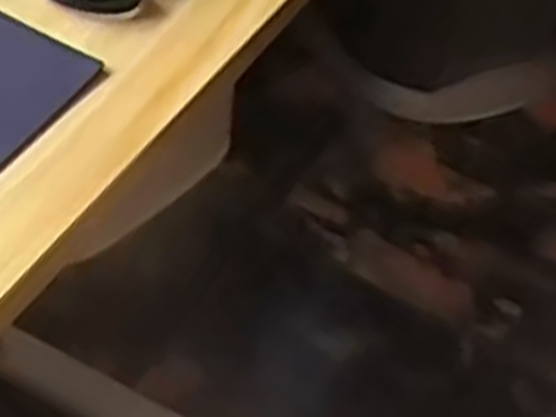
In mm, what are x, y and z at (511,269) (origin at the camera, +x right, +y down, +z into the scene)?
(291, 75, 1387)

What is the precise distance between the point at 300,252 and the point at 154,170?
8.59 inches

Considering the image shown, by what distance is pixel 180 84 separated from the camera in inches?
14.72

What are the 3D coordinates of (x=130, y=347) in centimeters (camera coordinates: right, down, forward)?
(-17.3, 16.2, 127.2)

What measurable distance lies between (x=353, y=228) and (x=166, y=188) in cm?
25.0

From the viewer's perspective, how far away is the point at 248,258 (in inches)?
53.08

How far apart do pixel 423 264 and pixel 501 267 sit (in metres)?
0.10

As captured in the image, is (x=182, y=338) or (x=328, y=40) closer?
(x=182, y=338)

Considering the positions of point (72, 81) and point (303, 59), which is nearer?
point (72, 81)

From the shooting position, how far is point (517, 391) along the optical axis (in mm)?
1288

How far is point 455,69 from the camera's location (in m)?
1.57

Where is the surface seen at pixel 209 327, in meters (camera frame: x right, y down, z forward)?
(-0.081, 0.139, 1.284)

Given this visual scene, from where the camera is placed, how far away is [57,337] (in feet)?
4.14

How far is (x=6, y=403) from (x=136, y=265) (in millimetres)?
240

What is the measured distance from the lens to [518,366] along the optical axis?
1320 millimetres

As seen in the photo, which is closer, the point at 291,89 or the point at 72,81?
the point at 72,81

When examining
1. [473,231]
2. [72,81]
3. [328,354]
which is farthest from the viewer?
[473,231]

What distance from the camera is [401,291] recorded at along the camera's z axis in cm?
136.3

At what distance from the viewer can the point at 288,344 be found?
1.27m

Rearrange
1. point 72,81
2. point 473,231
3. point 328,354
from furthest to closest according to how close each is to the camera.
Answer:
point 473,231
point 328,354
point 72,81

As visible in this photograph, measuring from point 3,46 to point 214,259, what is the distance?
977 mm

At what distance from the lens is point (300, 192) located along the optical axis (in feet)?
4.73

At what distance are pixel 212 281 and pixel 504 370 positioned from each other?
36.0 cm
